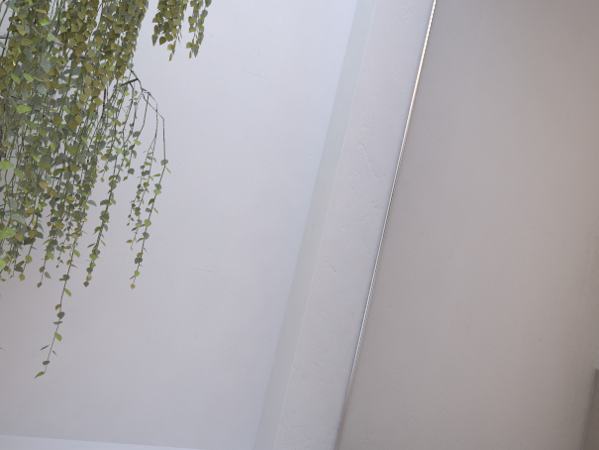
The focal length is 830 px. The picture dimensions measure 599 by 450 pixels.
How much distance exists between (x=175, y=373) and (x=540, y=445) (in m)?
1.66

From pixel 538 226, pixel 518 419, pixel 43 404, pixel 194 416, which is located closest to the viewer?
pixel 518 419

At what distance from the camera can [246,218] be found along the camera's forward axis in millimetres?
3902

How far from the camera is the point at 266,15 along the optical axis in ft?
13.0

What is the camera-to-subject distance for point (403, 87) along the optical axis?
4046 millimetres

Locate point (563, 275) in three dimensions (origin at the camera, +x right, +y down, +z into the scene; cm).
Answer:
(89, 17, 280)

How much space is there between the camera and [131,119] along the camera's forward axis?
3715 mm

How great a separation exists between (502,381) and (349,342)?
106 centimetres

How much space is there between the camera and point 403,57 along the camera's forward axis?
13.3ft

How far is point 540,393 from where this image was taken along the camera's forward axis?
2750 millimetres

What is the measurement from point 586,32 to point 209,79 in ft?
5.31

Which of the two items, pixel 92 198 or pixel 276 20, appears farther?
pixel 276 20

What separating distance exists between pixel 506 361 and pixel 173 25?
153 centimetres

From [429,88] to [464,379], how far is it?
57.8 inches

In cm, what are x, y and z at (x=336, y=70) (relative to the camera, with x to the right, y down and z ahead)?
(16, -72, 411)

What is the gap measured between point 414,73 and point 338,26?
1.34 ft

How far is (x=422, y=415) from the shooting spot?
332 centimetres

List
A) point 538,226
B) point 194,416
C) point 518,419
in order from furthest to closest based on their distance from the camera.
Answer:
point 194,416
point 538,226
point 518,419

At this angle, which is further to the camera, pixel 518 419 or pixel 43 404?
pixel 43 404

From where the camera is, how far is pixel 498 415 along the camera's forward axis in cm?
291

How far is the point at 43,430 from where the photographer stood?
3540 millimetres

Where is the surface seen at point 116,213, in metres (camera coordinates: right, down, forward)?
(-0.68, -0.04, 3.68)

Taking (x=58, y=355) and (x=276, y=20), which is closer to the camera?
(x=58, y=355)
